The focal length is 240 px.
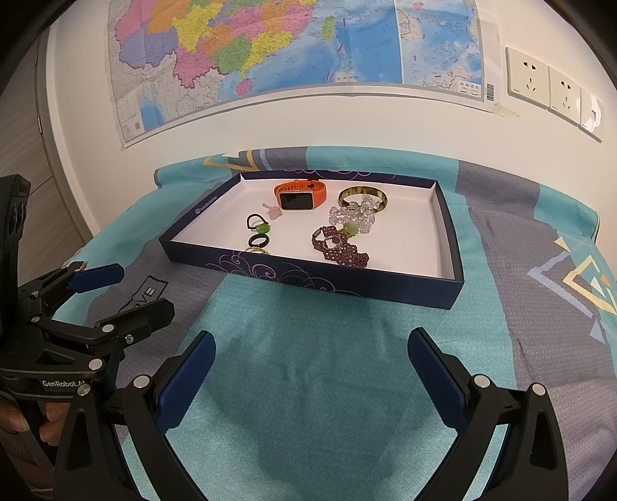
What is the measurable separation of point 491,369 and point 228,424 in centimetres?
17.7

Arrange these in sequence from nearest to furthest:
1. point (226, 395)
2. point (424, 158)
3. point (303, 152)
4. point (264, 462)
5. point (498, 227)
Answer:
1. point (264, 462)
2. point (226, 395)
3. point (498, 227)
4. point (424, 158)
5. point (303, 152)

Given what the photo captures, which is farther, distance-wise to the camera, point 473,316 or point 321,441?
point 473,316

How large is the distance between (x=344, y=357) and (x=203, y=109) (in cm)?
51.8

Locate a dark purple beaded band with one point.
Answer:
[343, 251]

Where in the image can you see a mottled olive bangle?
(380,193)

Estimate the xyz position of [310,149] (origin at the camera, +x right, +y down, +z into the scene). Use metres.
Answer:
(0.001, -0.201, 0.369)

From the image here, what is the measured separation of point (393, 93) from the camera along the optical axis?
0.895 ft

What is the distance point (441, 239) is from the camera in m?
0.215

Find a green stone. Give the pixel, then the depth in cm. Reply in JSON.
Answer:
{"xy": [259, 226], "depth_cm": 25.5}

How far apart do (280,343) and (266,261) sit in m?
0.065

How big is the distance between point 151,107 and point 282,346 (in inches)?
25.40

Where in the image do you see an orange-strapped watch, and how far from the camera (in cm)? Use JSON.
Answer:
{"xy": [299, 197], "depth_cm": 27.6}

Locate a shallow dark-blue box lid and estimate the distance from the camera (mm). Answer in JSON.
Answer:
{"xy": [453, 247], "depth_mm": 174}

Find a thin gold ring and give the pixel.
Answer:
(257, 250)

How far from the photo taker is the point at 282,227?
0.264 m

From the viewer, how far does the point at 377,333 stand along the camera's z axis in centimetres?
15.5

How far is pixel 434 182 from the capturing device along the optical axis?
263 millimetres

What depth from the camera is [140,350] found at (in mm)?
158

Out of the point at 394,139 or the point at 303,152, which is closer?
the point at 394,139

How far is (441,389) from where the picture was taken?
7.1 centimetres

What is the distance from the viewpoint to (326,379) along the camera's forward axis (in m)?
0.135

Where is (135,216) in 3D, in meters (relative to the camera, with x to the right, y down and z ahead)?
(-0.350, -0.101, 0.372)
